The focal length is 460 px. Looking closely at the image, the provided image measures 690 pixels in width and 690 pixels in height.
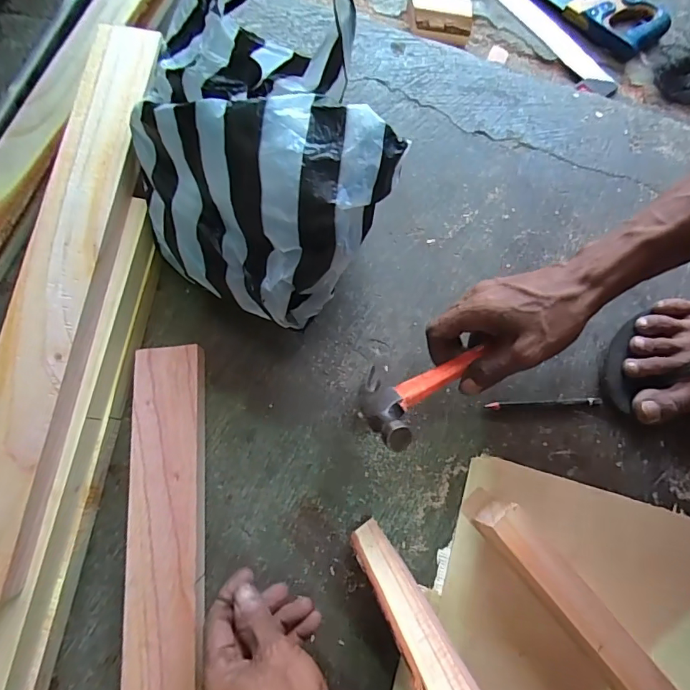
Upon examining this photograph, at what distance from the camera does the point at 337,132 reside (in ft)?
1.04

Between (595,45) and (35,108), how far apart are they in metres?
0.80

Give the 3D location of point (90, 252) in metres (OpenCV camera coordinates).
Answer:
(-0.213, -0.078, 0.381)

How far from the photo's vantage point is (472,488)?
0.43 metres

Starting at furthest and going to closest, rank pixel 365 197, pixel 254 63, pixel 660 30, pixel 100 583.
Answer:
1. pixel 660 30
2. pixel 254 63
3. pixel 100 583
4. pixel 365 197

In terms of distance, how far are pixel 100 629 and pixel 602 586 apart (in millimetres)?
440

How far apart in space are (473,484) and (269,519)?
0.19 meters

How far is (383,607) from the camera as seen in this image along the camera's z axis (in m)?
0.32

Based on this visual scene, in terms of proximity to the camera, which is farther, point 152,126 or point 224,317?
point 224,317

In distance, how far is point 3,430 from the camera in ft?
1.13

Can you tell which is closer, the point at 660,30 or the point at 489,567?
the point at 489,567

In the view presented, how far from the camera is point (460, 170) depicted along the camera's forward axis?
51.2 centimetres

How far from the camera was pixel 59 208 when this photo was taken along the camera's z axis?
1.272ft

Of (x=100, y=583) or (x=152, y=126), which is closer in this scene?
(x=152, y=126)

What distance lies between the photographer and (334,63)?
436 mm

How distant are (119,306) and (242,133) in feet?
0.66

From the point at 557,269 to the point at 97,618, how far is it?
19.17 inches

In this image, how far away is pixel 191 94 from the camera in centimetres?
34.2

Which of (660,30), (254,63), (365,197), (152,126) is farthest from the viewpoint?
(660,30)

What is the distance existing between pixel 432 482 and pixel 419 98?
0.43 metres

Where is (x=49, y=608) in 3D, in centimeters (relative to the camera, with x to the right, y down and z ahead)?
(-24.2, 21.6, 37.3)

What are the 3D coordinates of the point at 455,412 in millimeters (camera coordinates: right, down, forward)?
(109, 66, 451)

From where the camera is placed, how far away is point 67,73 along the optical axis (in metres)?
0.48
